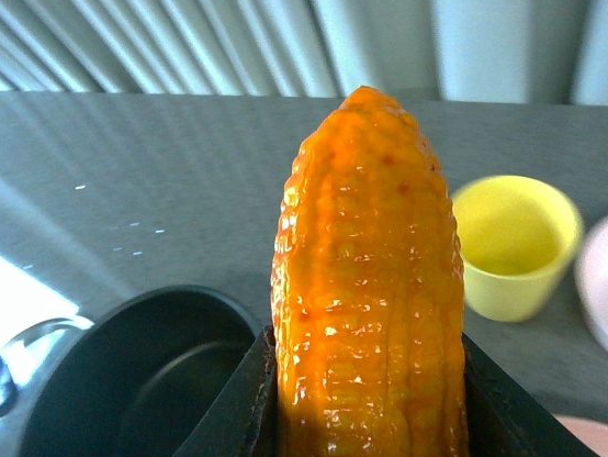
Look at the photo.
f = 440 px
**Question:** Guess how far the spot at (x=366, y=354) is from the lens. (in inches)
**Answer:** approximately 3 in

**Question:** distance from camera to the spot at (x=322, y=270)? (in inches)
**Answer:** approximately 3 in

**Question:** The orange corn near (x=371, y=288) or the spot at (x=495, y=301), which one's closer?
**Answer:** the orange corn near (x=371, y=288)

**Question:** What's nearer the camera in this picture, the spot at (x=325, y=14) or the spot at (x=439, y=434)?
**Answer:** the spot at (x=439, y=434)

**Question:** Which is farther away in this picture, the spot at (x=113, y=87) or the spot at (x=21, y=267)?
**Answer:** the spot at (x=113, y=87)

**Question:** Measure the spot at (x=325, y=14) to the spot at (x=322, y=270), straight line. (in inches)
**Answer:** approximately 16 in

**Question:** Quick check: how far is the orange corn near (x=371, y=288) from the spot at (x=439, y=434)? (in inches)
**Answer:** approximately 1 in

